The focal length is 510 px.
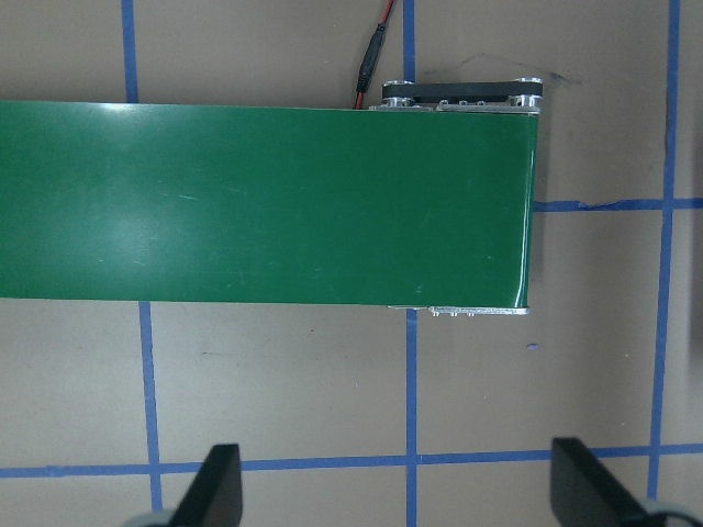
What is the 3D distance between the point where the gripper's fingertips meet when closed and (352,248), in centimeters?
24.9

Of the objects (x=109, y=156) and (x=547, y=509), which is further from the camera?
(x=547, y=509)

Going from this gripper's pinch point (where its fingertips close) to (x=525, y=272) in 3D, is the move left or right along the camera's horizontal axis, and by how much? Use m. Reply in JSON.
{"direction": "right", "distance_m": 0.123}

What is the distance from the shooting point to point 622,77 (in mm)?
452

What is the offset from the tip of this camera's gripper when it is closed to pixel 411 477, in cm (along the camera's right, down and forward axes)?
(4.1, 15.0, 33.2)

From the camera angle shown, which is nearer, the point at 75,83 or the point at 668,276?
the point at 75,83

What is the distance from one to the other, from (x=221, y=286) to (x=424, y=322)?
0.619 ft

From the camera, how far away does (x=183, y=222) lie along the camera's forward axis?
0.39m

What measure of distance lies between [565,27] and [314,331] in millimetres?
351

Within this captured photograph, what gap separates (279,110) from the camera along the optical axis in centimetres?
38.3

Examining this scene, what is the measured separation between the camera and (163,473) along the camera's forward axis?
1.586ft

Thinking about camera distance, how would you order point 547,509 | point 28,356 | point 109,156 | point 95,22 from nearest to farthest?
1. point 109,156
2. point 95,22
3. point 28,356
4. point 547,509

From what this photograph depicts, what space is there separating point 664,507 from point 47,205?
628 mm

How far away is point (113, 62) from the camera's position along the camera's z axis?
1.431 ft

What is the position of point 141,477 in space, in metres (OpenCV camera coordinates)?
(-0.207, 0.207, 0.483)

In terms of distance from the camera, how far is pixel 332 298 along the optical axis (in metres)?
0.40

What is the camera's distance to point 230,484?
0.438 ft

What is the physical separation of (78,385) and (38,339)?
55 mm

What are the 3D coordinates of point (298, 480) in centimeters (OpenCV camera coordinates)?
(-5.8, 21.2, 48.9)

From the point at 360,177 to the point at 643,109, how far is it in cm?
27.3

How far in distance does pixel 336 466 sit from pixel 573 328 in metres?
0.26

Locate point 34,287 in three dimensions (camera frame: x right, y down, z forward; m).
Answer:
(-0.254, 0.021, 0.397)

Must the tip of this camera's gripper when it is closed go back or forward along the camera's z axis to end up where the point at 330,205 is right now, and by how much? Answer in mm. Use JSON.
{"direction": "forward", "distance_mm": 235}

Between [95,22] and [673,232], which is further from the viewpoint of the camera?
[673,232]

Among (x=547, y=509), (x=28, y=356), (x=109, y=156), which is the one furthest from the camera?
(x=547, y=509)

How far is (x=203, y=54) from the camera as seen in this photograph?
43.8 centimetres

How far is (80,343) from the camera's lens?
18.29 inches
